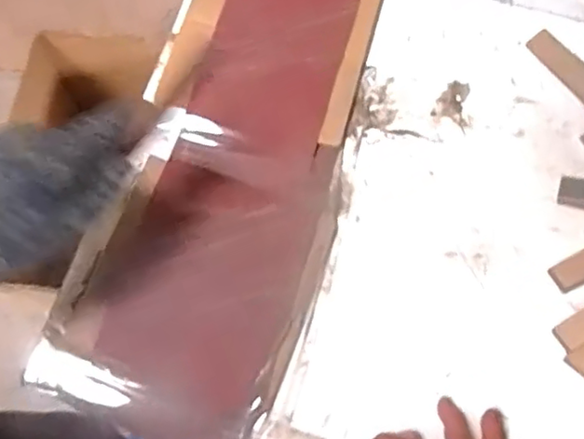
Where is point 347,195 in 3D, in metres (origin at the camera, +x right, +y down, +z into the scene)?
(0.045, -0.020, 0.508)

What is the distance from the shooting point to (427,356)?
0.473m

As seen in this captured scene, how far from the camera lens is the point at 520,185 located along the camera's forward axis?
20.30 inches

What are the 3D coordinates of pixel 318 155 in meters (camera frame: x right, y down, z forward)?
(0.021, -0.053, 0.513)

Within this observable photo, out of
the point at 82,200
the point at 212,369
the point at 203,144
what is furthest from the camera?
the point at 203,144

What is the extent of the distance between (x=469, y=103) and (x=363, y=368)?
0.240m

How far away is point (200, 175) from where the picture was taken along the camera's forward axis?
502 mm

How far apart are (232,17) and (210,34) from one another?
0.087 feet

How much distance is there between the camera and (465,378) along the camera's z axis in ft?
1.532

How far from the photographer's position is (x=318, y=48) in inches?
21.25

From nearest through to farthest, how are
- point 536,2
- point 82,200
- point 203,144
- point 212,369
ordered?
1. point 82,200
2. point 212,369
3. point 203,144
4. point 536,2

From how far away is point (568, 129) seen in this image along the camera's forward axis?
1.744 ft

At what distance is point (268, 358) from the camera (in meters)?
0.456

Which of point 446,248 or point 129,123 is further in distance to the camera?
point 446,248

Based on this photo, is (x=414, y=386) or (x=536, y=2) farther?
(x=536, y=2)

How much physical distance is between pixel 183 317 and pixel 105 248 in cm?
8.2

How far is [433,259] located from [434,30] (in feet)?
0.693

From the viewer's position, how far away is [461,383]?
0.465m

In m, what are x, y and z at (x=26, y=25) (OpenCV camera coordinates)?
(-0.644, -0.469, 1.473)

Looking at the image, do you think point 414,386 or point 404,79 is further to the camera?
point 404,79

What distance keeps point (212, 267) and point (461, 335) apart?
0.195 m

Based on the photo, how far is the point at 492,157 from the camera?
0.523m

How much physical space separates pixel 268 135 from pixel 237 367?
189 mm
